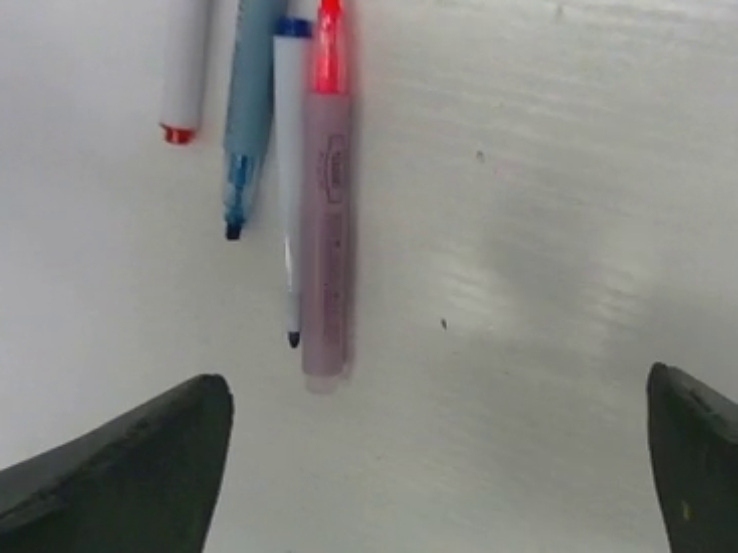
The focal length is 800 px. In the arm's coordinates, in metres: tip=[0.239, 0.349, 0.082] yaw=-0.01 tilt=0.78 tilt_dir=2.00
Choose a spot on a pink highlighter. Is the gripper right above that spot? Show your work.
Pink highlighter: pixel (328, 111)
Where the gripper would land: (530, 327)
Offset right in the image ≈ -0.050 m
Offset up in the image ≈ 0.054 m
Image right, in the arm's axes = (cos(yaw), sin(yaw)) = (cos(-0.01), sin(-0.01)) = (1.000, -0.010)
Image up, in the arm's axes = (-sin(yaw), cos(yaw)) = (0.010, 1.000)
Move = offset right × image right + offset up × image up = -0.050 × (1.000, -0.010) + 0.054 × (0.010, 1.000) = (-0.049, 0.054) m
Target = tip + move = (0.239, 0.349) + (-0.049, 0.054) = (0.190, 0.403) m
Distance to move = √((-0.049)² + 0.054²) = 0.073 m
Lined up (within 0.02 m)? 0.073 ≥ 0.02, so no
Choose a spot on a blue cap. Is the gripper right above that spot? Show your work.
Blue cap: pixel (292, 27)
Where the gripper would land: (530, 327)
Offset right in the image ≈ -0.059 m
Offset up in the image ≈ 0.074 m
Image right, in the arm's axes = (cos(yaw), sin(yaw)) = (cos(-0.01), sin(-0.01)) = (1.000, -0.010)
Image up, in the arm's axes = (-sin(yaw), cos(yaw)) = (0.010, 1.000)
Move = offset right × image right + offset up × image up = -0.059 × (1.000, -0.010) + 0.074 × (0.010, 1.000) = (-0.058, 0.075) m
Target = tip + move = (0.239, 0.349) + (-0.058, 0.075) = (0.181, 0.424) m
Distance to move = √((-0.058)² + 0.075²) = 0.095 m
Lined up (within 0.02 m)? 0.095 ≥ 0.02, so no
